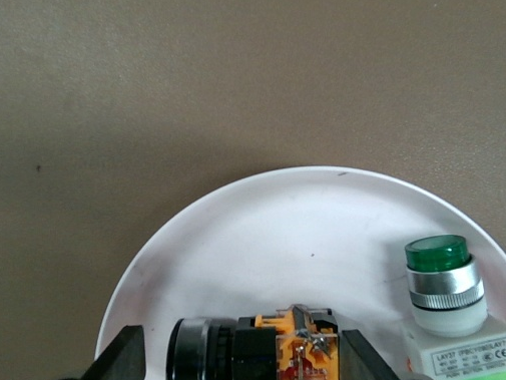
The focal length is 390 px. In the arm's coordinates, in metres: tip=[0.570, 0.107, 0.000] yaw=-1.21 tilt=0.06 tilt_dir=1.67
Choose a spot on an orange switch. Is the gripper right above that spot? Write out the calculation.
Orange switch: at (268, 367)
Spot straight below the gripper: (245, 337)
Error right in the picture ≈ 0.011 m
Error up in the picture ≈ 0.000 m
Picture right, in the arm's axes = (cos(yaw), sin(yaw)) = (cos(-1.21), sin(-1.21)) = (0.353, -0.936)
Picture up, in the arm's axes = (-sin(yaw), cos(yaw)) = (0.936, 0.353)
Move = error right × picture right + error up × picture up = 0.011 × (0.353, -0.936) + 0.000 × (0.936, 0.353) = (0.004, -0.010) m
Goal = tip + move = (0.570, 0.107) + (0.004, -0.010) = (0.574, 0.097) m
Distance to move = √(0.004² + (-0.010)²) = 0.011 m
Lined up (within 0.02 m)? 0.011 < 0.02, so yes
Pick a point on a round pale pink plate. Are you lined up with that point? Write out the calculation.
Round pale pink plate: at (276, 236)
Spot straight below the gripper: (245, 337)
Error right in the picture ≈ 0.013 m
Error up in the picture ≈ 0.041 m
Picture right, in the arm's axes = (cos(yaw), sin(yaw)) = (cos(-1.21), sin(-1.21)) = (0.353, -0.936)
Picture up, in the arm's axes = (-sin(yaw), cos(yaw)) = (0.936, 0.353)
Move = error right × picture right + error up × picture up = 0.013 × (0.353, -0.936) + 0.041 × (0.936, 0.353) = (0.043, 0.002) m
Goal = tip + move = (0.570, 0.107) + (0.043, 0.002) = (0.613, 0.109) m
Distance to move = √(0.043² + 0.002²) = 0.043 m
Lined up (within 0.02 m)? 0.043 ≥ 0.02, so no
